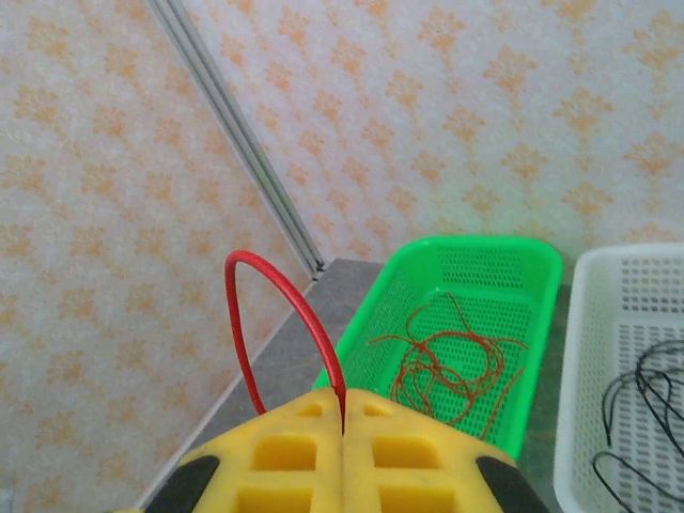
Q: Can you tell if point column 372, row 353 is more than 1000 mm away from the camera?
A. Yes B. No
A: B.
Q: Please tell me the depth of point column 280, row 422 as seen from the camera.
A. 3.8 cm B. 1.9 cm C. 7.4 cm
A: C.
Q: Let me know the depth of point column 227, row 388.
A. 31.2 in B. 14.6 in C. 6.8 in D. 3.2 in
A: A.
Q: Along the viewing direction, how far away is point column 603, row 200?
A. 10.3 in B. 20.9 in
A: B.
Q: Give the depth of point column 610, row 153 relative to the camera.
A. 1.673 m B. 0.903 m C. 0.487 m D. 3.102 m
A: C.
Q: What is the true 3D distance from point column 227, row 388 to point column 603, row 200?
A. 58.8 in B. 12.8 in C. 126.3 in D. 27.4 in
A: D.
